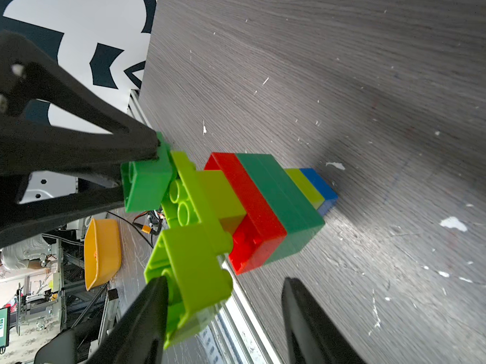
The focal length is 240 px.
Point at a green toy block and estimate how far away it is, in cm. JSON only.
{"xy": [148, 176], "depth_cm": 12.2}
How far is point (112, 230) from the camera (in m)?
0.683
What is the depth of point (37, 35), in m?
0.521
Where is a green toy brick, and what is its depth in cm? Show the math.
Pixel: (191, 244)
Endpoints: (153, 249), (230, 250)
Size in pixels = √((230 − 153)² + (250 − 249)²) = 77 px
Real size ≈ 3.2 cm
Depth = focal length × real size / size in pixels = 240 × 3.2 / 77 = 10.0 cm
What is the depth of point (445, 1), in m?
0.141
